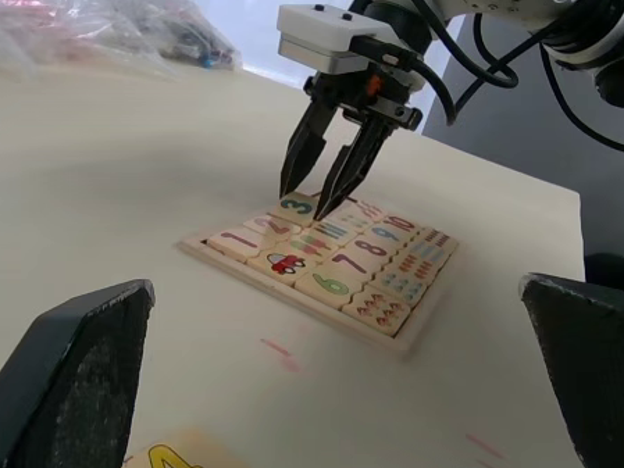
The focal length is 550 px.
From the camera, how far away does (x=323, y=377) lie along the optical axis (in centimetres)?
21.5

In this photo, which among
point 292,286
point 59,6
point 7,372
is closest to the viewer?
point 7,372

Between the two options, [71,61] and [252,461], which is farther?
[71,61]

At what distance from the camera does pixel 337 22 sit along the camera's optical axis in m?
0.30

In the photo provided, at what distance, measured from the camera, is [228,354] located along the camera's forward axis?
0.21m

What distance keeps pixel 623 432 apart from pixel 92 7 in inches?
28.84

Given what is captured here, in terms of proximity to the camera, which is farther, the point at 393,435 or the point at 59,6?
the point at 59,6

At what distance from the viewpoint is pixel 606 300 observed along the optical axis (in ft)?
0.27

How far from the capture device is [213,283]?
10.07 inches

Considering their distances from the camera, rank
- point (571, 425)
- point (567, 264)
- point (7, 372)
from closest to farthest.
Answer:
point (7, 372) < point (571, 425) < point (567, 264)

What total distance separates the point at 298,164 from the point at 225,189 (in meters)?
0.05

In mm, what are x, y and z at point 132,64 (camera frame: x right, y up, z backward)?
(-228, 216, -686)

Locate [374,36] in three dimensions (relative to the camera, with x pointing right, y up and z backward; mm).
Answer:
(35, 110, -306)

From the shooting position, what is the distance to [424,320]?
283 millimetres

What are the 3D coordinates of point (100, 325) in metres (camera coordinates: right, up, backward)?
(-0.029, -0.013, -0.075)

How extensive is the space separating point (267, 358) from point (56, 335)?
0.15 m

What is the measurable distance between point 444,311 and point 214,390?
0.506 ft

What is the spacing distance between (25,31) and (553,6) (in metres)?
0.49

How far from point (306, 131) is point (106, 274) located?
0.18m

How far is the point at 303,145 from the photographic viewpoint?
1.220ft

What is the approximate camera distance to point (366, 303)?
0.907 feet

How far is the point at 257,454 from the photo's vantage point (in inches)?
6.55

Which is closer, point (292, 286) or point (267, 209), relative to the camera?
point (292, 286)
